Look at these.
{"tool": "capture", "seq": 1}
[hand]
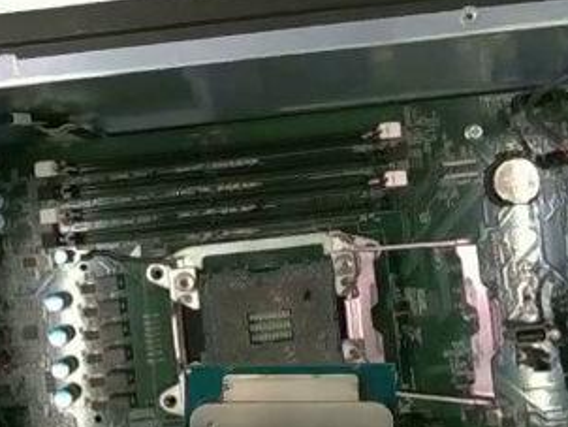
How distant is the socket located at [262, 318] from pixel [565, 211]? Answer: About 141 mm, straight-line.
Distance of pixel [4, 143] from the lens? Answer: Somewhere near 322 mm.
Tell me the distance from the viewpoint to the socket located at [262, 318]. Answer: 326 mm or so.
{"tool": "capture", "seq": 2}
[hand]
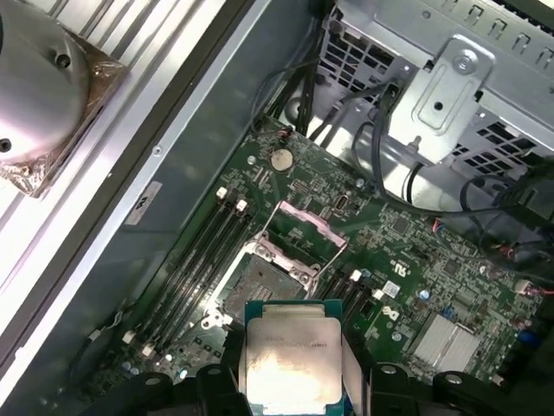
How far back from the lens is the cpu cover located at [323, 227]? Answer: Depth: 310 mm.
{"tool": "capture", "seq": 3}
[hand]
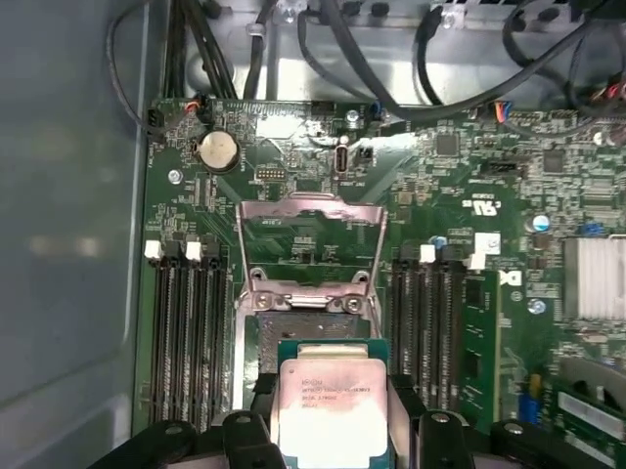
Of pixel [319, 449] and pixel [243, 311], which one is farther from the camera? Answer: Pixel [243, 311] is the more distant one.
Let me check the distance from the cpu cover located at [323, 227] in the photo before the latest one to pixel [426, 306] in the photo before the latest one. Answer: Just about 116 mm.
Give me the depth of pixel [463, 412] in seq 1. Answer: I'd estimate 331 mm.
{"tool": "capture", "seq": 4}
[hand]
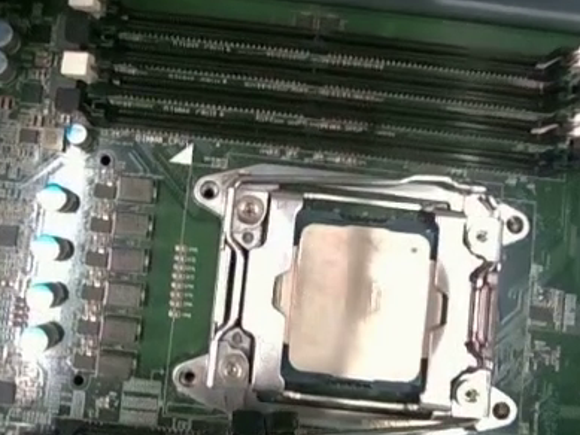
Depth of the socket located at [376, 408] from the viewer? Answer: 176 mm or so.
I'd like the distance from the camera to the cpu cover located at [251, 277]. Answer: 172 mm.
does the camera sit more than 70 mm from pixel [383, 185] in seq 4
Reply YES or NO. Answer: YES.
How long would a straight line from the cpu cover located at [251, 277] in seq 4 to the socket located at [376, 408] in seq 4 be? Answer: About 53 mm.
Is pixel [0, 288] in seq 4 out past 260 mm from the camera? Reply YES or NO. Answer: NO.
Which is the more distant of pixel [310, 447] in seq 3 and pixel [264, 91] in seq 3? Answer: Pixel [264, 91] in seq 3.
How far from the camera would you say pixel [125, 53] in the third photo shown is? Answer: 187 mm, roughly.
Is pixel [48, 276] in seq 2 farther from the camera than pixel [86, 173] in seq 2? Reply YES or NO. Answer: NO.
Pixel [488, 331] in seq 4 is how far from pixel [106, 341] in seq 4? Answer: About 112 mm, straight-line.
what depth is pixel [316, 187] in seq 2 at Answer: 313 mm or so.
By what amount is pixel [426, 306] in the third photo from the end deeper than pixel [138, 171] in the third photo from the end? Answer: Depth difference is 140 mm.
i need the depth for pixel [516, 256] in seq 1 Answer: 333 mm.
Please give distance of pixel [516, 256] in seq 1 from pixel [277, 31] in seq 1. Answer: The distance is about 193 mm.
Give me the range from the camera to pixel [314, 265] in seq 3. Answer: I'd estimate 206 mm.
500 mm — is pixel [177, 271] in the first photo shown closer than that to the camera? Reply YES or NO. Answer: YES.
